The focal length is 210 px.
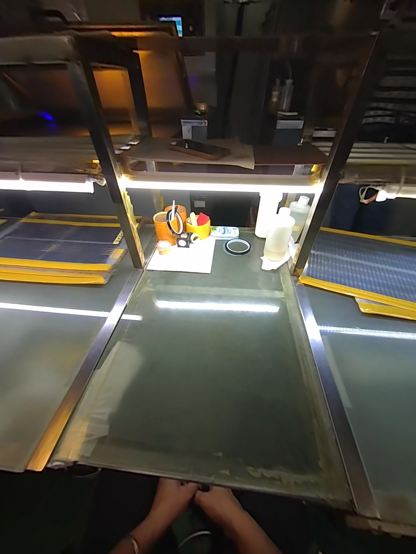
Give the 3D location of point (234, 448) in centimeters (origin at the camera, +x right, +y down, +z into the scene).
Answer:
(4.5, 29.0, 34.6)

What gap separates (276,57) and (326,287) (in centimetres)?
218.9

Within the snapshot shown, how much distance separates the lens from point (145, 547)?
0.33m

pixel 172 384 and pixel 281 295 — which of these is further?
pixel 281 295

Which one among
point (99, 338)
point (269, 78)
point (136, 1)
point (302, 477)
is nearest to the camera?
point (302, 477)

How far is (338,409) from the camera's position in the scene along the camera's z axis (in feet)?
1.25

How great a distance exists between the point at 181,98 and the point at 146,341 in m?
1.85

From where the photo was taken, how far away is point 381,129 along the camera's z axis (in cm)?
121.0

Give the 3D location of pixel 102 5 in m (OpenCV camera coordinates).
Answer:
(-0.766, -1.973, 1.490)

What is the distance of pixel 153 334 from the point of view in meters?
0.51

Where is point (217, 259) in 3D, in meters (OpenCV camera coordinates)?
(0.032, -0.061, 0.710)

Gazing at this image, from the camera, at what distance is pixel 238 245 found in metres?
0.76

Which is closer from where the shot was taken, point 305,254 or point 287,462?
point 287,462

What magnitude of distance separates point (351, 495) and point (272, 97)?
2458 mm

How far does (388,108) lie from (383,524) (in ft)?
5.74

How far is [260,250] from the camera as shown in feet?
2.44

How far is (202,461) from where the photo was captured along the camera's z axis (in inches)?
13.39

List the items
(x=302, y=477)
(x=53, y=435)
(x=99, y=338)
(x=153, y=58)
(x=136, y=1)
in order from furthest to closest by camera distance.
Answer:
(x=136, y=1), (x=153, y=58), (x=99, y=338), (x=53, y=435), (x=302, y=477)

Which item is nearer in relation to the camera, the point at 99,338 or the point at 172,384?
the point at 172,384

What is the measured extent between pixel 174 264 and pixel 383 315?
0.63m

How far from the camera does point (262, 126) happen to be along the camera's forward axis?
2.18 metres

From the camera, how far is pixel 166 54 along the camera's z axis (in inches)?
49.33

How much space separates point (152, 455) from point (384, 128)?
184.2cm
